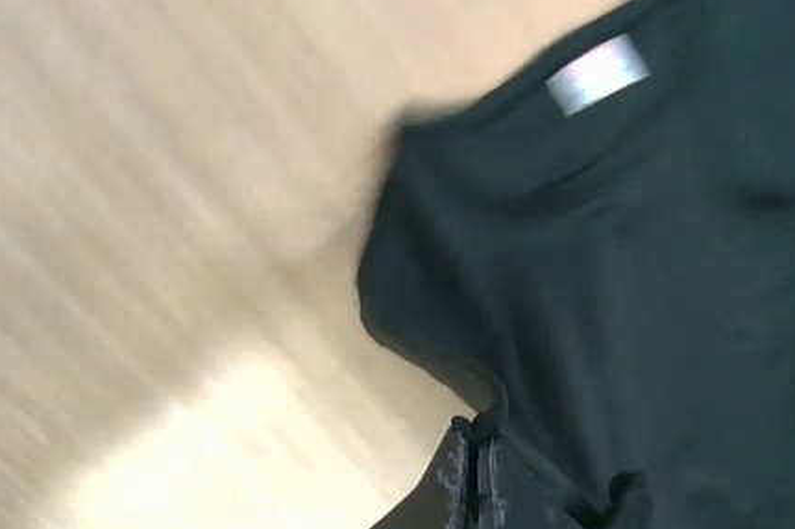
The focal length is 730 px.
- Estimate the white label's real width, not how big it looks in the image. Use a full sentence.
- The true width of the white label is 2.3cm.
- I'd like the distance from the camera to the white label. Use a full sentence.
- The distance between the lens and the white label is 38.4cm.
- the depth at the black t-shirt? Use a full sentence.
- The black t-shirt sits 38.6cm from the camera.
